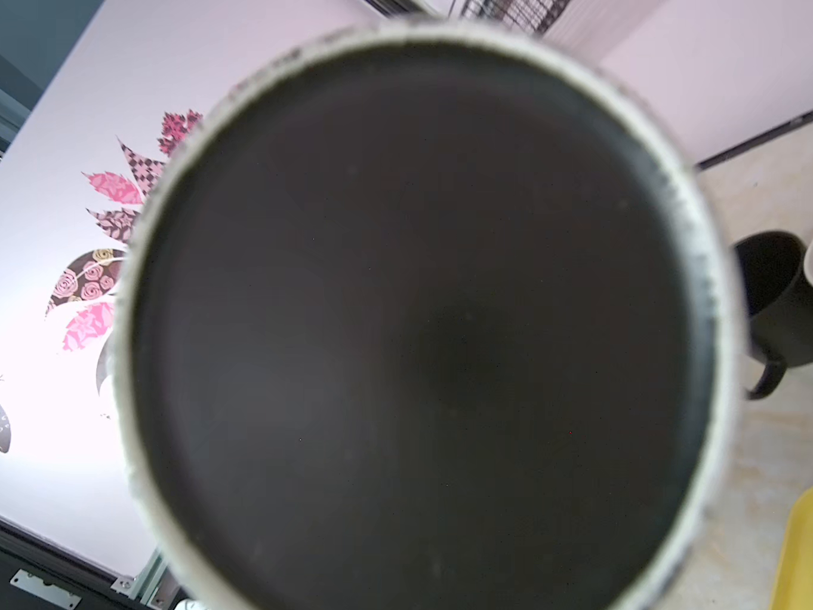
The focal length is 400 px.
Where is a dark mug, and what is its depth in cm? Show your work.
Position in the image: (807, 334)
Edges: (800, 240), (812, 378)
Apparent size = √((812 − 800)² + (378 − 240)²) = 139 px
Real size ≈ 11.6 cm
Distance = focal length × real size ÷ apparent size = 400 × 11.6 ÷ 139 = 33.4 cm
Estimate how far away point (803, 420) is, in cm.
33.3
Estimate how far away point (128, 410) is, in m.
0.075
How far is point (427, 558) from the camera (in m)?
0.070
